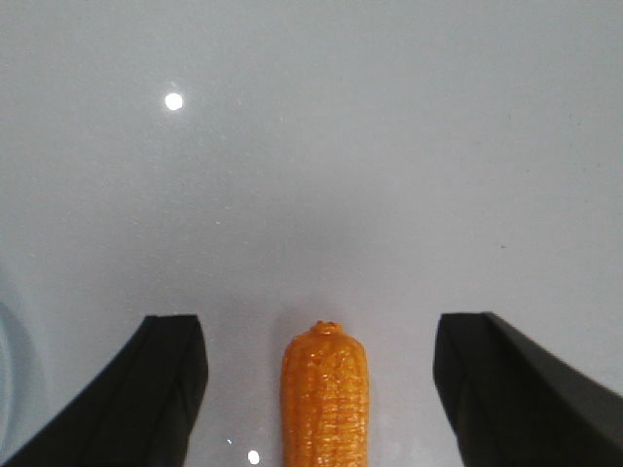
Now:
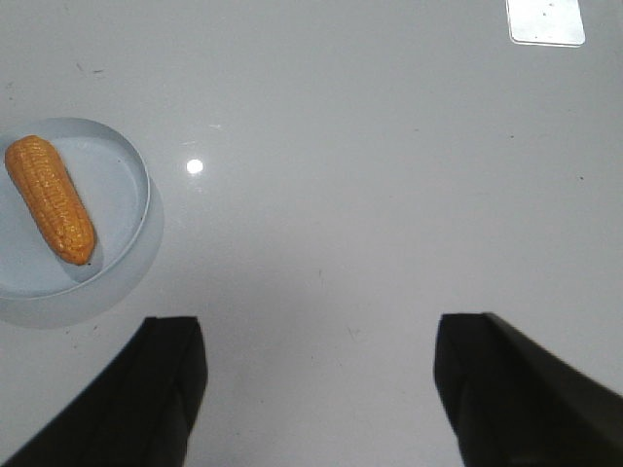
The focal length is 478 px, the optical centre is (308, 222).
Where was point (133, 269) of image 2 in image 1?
out of view
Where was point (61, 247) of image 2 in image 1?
out of view
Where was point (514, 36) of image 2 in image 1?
out of view
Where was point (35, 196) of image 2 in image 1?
out of view
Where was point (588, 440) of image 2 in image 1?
on the gripper
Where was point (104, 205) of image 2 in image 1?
out of view
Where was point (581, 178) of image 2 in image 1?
out of view
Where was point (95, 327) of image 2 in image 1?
out of view
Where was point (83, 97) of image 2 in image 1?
out of view
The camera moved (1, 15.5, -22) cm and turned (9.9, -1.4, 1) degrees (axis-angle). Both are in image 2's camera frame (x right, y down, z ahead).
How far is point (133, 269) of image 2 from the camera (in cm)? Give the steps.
In image 1: out of view, so can't triangulate
Depth by eye ≈ 43.7 cm
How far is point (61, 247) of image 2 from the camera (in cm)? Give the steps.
In image 1: out of view, so can't triangulate
Depth by eye ≈ 41.1 cm
